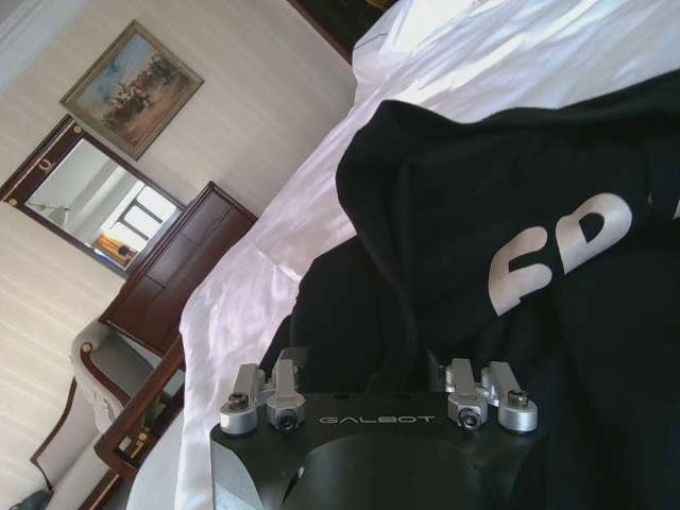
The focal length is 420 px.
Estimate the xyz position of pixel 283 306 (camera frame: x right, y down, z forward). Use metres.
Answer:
(-0.082, 0.066, 0.592)

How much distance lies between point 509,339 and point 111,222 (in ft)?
10.768

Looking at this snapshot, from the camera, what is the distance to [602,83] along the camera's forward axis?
0.361 m

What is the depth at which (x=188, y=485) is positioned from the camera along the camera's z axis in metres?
0.435

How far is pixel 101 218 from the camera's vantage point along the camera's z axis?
9.695ft

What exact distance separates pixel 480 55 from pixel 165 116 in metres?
2.997

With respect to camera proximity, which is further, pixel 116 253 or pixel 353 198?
pixel 116 253

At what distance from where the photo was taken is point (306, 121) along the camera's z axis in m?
3.423

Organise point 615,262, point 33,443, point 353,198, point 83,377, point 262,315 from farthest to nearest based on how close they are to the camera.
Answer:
point 33,443, point 83,377, point 262,315, point 353,198, point 615,262

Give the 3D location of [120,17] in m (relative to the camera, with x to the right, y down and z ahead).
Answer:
(-1.554, -1.708, 2.931)

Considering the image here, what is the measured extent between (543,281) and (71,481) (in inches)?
125.83

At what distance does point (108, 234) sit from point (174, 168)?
2.190 ft

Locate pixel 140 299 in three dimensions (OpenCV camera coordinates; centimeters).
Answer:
(-129.5, 25.4, 269.8)

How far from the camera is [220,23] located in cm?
315.1

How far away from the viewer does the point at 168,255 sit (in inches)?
107.72

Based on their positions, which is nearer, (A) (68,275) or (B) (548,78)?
(B) (548,78)

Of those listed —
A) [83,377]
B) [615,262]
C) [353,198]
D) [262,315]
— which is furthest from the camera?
[83,377]

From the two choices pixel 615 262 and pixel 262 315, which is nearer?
pixel 615 262

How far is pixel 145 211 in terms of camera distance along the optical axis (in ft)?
10.012

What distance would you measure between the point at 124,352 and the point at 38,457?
102.1cm

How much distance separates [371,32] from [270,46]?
86.31 inches

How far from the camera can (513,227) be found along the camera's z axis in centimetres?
21.6

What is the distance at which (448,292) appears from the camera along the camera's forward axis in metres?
0.220
